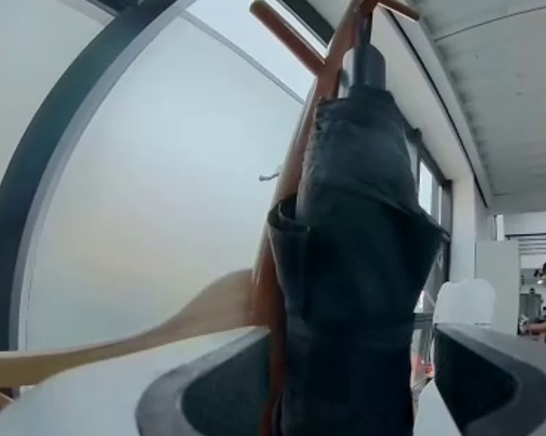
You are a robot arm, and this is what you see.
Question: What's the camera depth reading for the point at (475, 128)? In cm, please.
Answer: It's about 142.8 cm away.

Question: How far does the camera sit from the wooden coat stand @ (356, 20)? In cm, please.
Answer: I'd say 15.8 cm.

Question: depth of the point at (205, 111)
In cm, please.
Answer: About 76.0 cm from the camera.

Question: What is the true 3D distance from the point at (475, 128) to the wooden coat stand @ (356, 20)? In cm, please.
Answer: 229.6 cm

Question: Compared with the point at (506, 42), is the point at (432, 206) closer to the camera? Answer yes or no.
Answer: No

